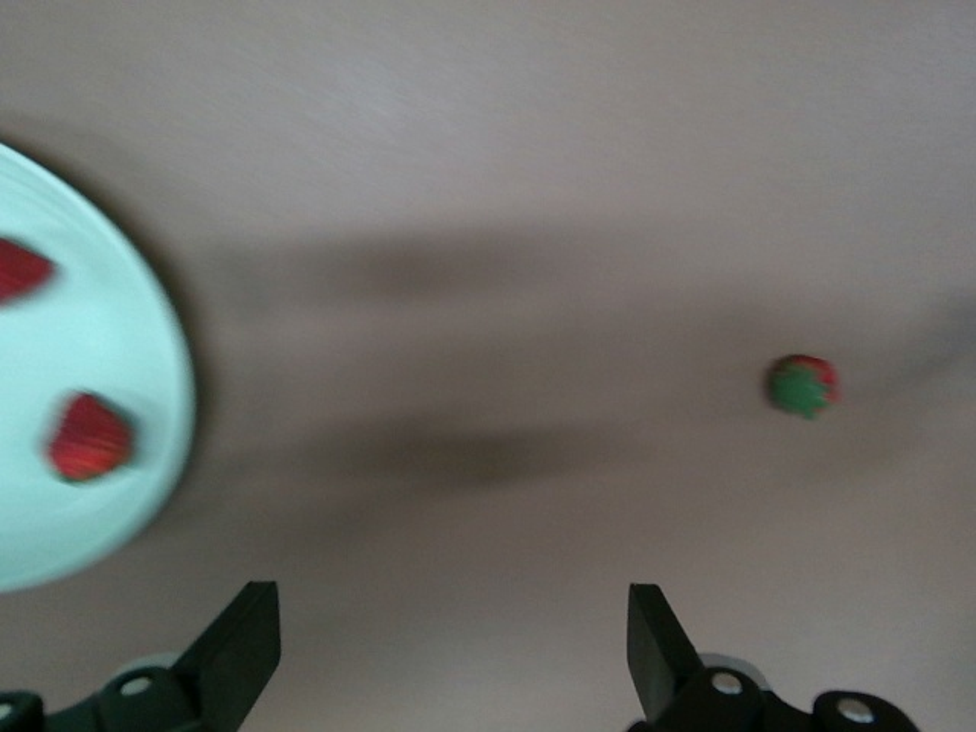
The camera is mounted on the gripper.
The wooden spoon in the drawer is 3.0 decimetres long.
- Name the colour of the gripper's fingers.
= Black
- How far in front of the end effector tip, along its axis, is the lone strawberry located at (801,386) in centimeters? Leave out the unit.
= 14.4
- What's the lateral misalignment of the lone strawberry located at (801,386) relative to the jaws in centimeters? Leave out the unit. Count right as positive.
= +16.9
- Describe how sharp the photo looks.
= Blurry and soft
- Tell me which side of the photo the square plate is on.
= The plate is round rather than square, and it's on the left side.
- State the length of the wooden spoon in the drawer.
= The wooden spoon in the drawer is 3.0 decimetres long.
